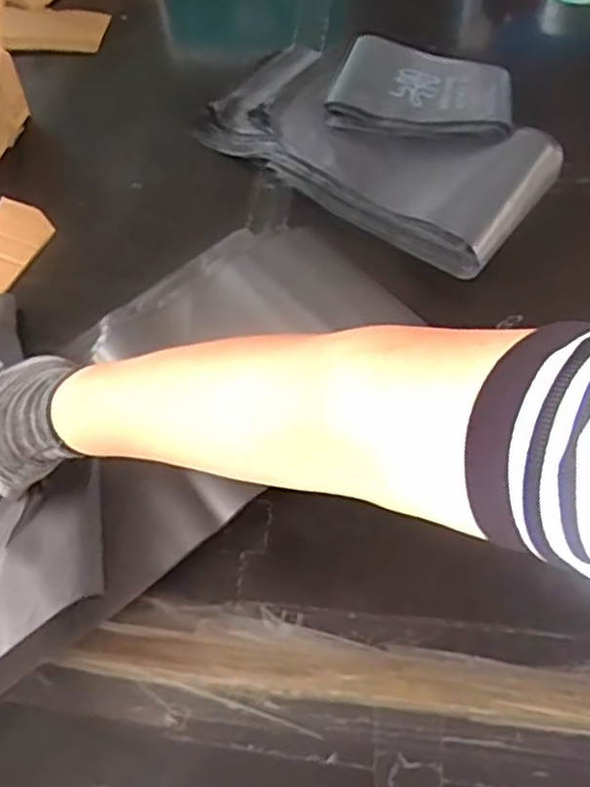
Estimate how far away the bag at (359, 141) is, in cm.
79.6
